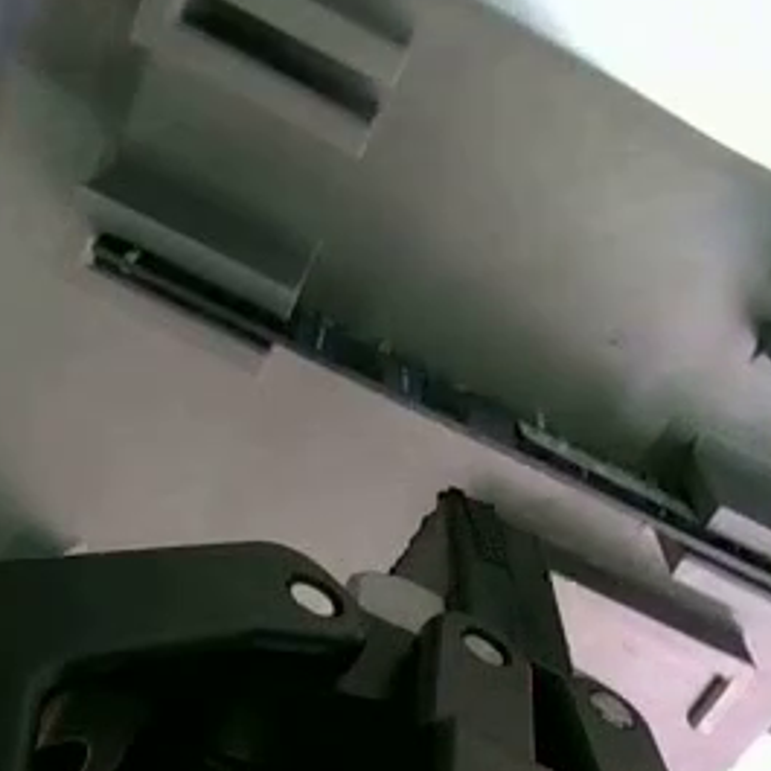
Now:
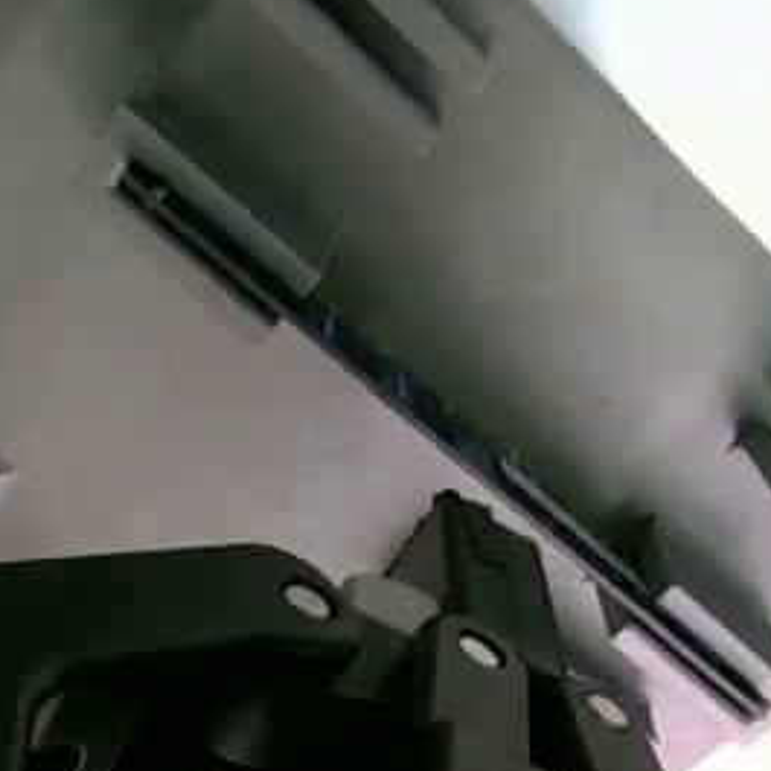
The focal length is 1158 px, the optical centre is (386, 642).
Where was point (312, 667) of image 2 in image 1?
[317, 665]
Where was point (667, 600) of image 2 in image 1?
[718, 524]
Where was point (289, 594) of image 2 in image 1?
[294, 592]
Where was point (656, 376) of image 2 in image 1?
[660, 306]
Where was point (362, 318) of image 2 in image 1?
[358, 322]
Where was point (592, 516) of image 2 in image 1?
[631, 455]
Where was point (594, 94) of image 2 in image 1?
[526, 49]
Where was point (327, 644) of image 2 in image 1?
[331, 642]
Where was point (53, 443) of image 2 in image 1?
[109, 509]
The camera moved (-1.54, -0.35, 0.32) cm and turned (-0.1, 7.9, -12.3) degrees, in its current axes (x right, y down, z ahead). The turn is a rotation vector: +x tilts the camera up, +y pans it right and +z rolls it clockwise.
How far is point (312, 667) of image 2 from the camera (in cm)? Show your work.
Same point in image 1: (317, 665)
Lens distortion: small
With the camera's turn undone = (317, 665) rotated by (0.1, -7.9, 12.3) degrees = (152, 631)
Disparity in x = 152 - 312 = -160 px
Pixels from centre = 152 - 386 = -234 px
Depth = (focal length * move right - pixels from centre * move ahead) / disparity = (1158 * (-1.54) - (-234) * 0.32) / (-160) = (-1783.32 - (-74.88)) / (-160) = -1708.44 / (-160) = 10.7 cm
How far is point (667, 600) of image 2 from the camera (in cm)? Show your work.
Same point in image 1: (718, 524)
Lens distortion: small
With the camera's turn undone = (718, 524) rotated by (0.1, -7.9, 12.3) degrees = (569, 580)
Disparity in x = 569 - 667 = -98 px
Pixels from centre = 569 - 386 = 183 px
Depth = (focal length * move right - pixels from centre * move ahead) / disparity = (1158 * (-1.54) - 183 * 0.32) / (-98) = (-1783.32 - 58.56) / (-98) = -1841.88 / (-98) = 18.8 cm
